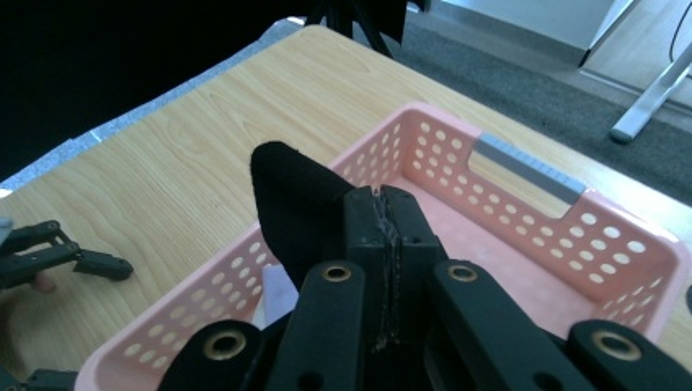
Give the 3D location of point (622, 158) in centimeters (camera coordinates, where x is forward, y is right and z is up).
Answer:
(113.4, 89.4, 11.7)

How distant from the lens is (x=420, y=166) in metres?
0.33

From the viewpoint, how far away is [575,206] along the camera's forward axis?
0.24 metres

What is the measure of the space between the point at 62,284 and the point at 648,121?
5.310ft

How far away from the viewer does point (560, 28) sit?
1.38 m

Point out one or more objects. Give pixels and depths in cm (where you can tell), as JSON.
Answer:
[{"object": "basket", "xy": [573, 237], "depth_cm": 25.3}, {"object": "black cloth", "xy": [289, 196]}]

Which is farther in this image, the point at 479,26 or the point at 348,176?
the point at 479,26

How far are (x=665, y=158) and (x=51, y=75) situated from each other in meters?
1.81

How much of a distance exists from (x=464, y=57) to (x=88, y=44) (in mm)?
1317

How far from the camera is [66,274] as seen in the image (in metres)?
0.31

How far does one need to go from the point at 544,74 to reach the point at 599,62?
23.6cm

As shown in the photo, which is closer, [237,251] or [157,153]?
[237,251]

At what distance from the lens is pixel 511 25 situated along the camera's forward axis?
148.8cm

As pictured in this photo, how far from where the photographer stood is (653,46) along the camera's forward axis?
1444mm

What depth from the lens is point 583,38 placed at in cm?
134.2

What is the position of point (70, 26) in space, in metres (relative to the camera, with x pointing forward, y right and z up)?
(0.884, -0.689, 0.423)

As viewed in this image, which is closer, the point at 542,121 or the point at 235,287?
the point at 235,287

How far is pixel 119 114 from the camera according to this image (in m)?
1.11
